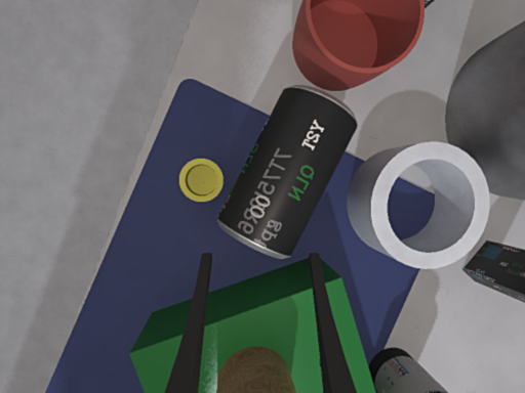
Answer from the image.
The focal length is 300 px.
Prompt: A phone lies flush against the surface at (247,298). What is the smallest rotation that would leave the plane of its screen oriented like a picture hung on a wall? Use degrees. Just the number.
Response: 0

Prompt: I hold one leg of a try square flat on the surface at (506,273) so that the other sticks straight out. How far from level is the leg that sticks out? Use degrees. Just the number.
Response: 0

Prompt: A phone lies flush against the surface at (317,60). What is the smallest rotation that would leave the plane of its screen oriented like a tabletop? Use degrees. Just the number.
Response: 89

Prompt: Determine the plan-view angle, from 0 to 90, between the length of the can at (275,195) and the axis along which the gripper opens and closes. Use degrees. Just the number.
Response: 63

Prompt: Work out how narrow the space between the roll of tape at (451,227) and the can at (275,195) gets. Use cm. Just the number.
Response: 3

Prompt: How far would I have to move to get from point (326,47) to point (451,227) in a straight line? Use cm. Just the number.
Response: 19

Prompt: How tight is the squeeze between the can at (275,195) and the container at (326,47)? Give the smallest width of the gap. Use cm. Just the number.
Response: 2

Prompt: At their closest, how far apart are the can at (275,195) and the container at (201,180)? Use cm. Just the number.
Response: 1

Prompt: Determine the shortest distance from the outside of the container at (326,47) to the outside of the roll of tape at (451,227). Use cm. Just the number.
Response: 6

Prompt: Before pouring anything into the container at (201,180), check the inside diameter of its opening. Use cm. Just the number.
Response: 3

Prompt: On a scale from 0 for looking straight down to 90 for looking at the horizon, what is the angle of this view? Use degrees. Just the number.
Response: 8

